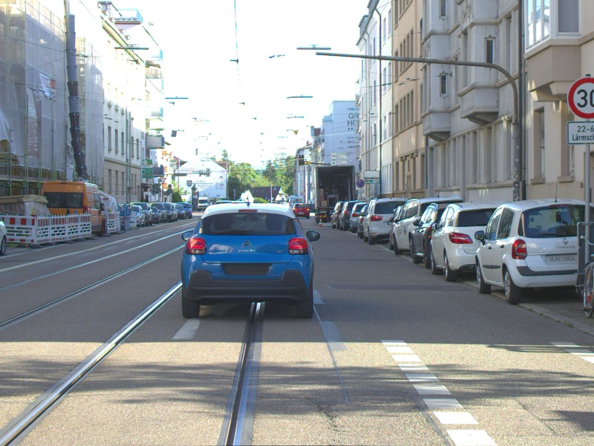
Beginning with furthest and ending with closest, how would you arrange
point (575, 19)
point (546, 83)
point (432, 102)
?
point (432, 102)
point (546, 83)
point (575, 19)

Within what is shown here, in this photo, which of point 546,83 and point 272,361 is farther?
point 546,83

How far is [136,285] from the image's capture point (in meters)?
21.7

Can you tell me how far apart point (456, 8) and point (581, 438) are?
47.5m

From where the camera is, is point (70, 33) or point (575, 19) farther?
point (70, 33)

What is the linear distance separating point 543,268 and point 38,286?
8.63 meters

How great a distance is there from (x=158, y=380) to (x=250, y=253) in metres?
5.02

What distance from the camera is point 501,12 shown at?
42.3 metres

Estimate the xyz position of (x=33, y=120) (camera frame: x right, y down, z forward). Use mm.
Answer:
(-11169, -4310, 53933)

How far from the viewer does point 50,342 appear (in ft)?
43.6

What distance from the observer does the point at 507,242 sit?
66.7ft

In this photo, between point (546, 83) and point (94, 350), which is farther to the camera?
point (546, 83)

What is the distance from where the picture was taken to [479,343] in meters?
13.4

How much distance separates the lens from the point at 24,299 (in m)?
19.0

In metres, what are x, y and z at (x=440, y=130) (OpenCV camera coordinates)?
(6.38, -4.11, 56.77)

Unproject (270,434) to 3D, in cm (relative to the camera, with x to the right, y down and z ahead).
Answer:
(-17, 135, 820)

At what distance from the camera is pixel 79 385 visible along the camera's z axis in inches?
413

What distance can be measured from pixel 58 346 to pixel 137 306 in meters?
4.69

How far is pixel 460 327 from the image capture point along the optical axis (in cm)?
1516

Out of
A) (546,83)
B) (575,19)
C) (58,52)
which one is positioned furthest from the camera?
(58,52)

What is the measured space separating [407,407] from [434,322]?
21.7ft

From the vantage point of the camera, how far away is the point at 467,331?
1470 cm

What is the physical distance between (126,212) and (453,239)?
39.1m
